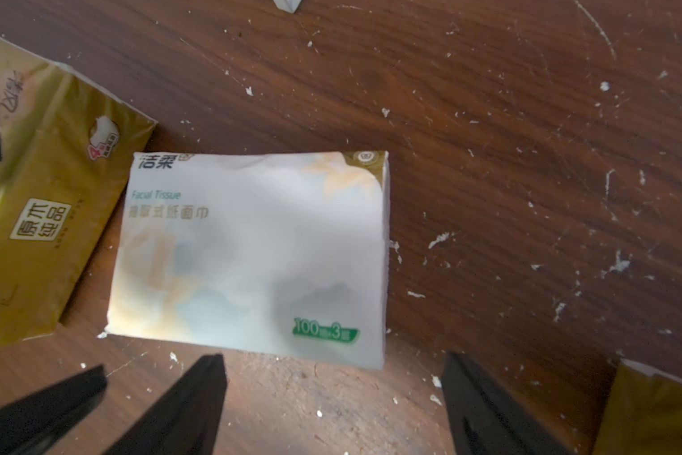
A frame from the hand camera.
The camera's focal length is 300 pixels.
How long do you think the white tissue box is (cm)? Number only.
13.1
